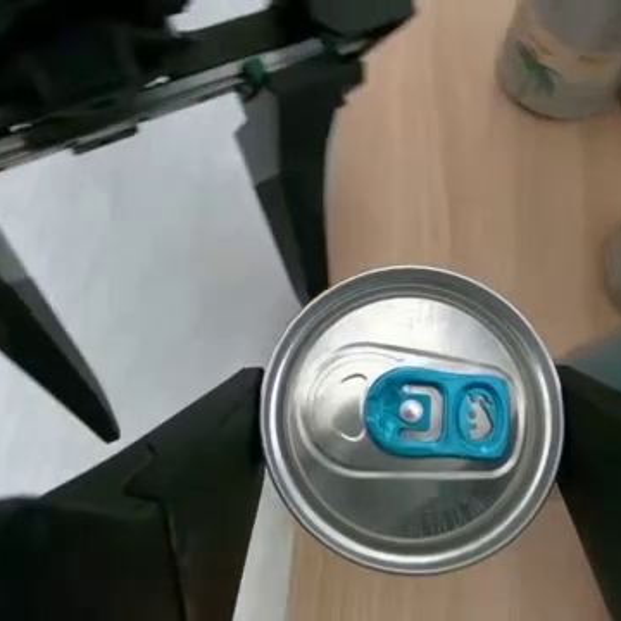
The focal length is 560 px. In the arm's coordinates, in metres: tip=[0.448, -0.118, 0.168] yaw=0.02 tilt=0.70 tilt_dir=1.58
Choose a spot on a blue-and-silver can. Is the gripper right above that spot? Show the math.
Blue-and-silver can: at (411, 420)
Going straight down, the gripper lands at: (407, 406)
Error right in the picture ≈ -0.001 m
Error up in the picture ≈ -0.005 m
Picture right, in the arm's axes = (cos(yaw), sin(yaw)) = (cos(0.02), sin(0.02)) = (1.000, 0.020)
Picture up, in the arm's axes = (-sin(yaw), cos(yaw)) = (-0.020, 1.000)
Move = error right * picture right + error up * picture up = -0.001 * (1.000, 0.020) + (-0.005) * (-0.020, 1.000) = (-0.001, -0.005) m
Goal = tip + move = (0.448, -0.118) + (-0.001, -0.005) = (0.447, -0.123) m
Distance to move = sqrt((-0.001)^2 + (-0.005)^2) = 0.005 m
Lined up (within 0.02 m)? 0.005 < 0.02, so yes
